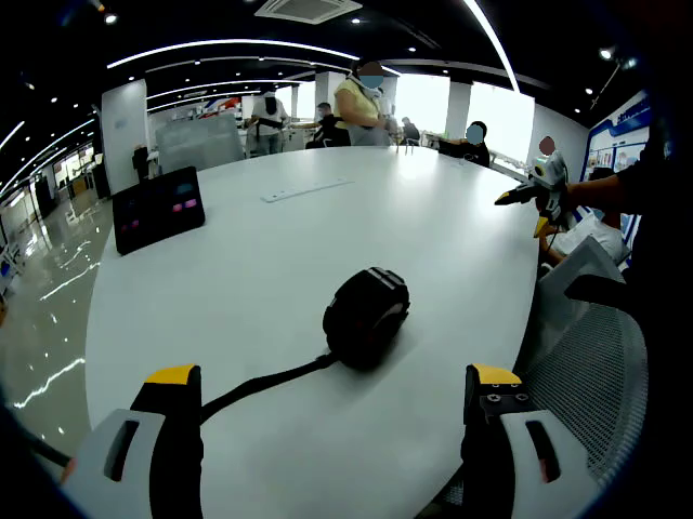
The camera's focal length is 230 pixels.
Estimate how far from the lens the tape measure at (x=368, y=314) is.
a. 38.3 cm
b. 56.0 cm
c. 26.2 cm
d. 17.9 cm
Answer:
d
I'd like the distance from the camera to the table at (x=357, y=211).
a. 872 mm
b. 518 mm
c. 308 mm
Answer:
b
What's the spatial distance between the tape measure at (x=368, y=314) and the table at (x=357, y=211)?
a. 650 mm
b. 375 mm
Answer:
b
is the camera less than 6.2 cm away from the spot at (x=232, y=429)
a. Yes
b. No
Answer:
b
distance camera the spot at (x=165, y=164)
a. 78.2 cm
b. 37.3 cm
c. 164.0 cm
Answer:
a
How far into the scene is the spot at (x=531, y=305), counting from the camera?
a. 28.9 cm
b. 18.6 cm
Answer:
a
